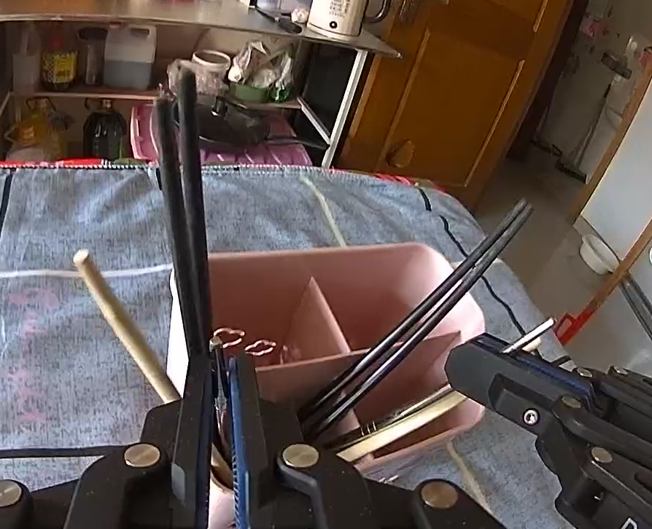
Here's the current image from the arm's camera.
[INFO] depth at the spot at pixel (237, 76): 134.9 cm
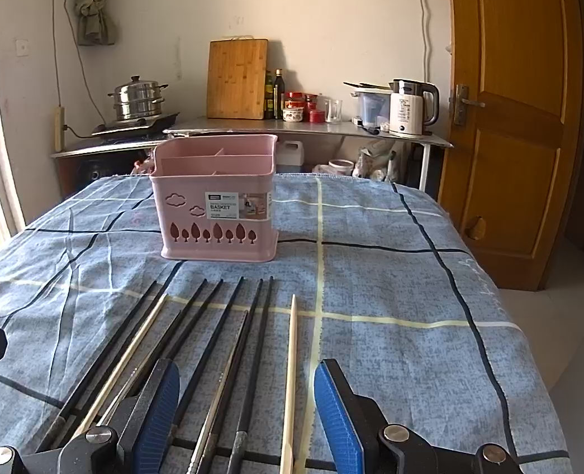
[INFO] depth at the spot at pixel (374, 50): 155.6 cm
